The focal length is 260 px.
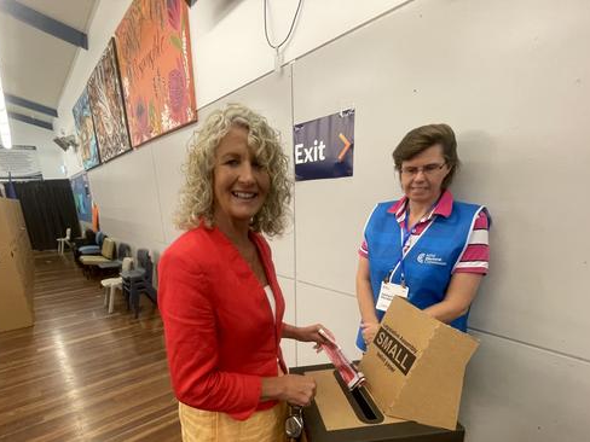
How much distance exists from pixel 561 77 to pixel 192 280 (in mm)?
1214

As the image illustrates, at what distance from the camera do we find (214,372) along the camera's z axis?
0.59 meters

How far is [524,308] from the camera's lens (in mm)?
1018

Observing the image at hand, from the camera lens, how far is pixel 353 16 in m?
1.26

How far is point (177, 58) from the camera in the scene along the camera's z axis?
2484 millimetres

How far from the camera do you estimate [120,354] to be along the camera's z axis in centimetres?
251

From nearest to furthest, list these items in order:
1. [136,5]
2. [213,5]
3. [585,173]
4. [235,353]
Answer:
[235,353], [585,173], [213,5], [136,5]

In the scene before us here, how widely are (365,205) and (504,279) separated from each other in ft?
1.95

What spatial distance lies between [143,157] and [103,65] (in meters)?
2.17

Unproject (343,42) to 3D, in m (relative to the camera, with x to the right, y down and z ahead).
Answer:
(0.23, -0.89, 1.32)

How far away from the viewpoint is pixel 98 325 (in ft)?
10.1

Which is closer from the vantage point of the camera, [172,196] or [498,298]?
[498,298]

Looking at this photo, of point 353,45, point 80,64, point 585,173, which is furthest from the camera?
point 80,64

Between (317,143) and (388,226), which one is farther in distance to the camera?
(317,143)

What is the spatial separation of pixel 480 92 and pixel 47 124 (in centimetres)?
1289

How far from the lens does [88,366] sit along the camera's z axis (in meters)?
2.30

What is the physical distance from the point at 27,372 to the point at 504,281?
3.78m

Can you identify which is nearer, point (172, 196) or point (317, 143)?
point (317, 143)

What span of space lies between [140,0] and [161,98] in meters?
1.23

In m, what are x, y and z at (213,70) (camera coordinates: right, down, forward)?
(-0.72, -1.29, 2.11)

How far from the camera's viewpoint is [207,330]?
570mm

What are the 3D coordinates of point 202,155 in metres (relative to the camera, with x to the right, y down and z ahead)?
(-0.26, -0.18, 0.67)

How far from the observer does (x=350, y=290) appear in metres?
1.50
